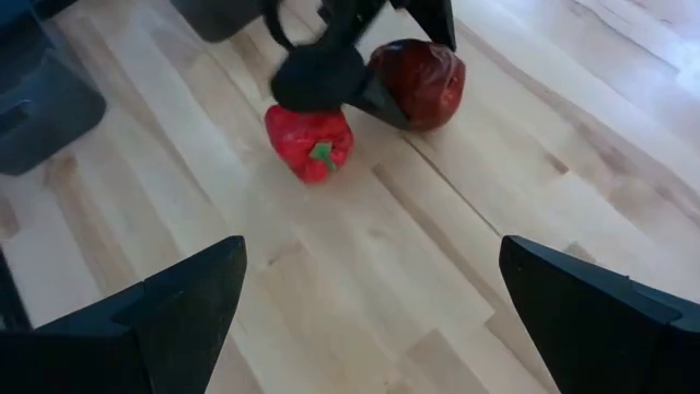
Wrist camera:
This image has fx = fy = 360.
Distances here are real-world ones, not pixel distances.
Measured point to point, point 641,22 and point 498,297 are 12 inches apart.
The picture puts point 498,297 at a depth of 11 inches.
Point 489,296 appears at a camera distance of 11 inches.
